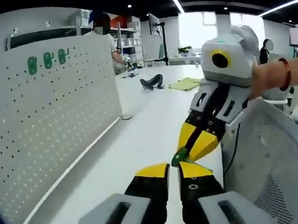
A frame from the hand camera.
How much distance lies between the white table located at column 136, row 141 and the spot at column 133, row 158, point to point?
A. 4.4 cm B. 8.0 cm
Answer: B
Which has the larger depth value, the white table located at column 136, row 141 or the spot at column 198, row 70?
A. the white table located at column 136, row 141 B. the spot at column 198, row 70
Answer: B
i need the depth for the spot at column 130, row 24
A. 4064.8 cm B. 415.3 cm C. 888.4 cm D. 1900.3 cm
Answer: B
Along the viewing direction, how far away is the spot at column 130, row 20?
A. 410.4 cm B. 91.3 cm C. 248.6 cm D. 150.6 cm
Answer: A
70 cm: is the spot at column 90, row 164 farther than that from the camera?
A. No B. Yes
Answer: A
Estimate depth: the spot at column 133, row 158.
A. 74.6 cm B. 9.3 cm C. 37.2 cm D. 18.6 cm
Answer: C
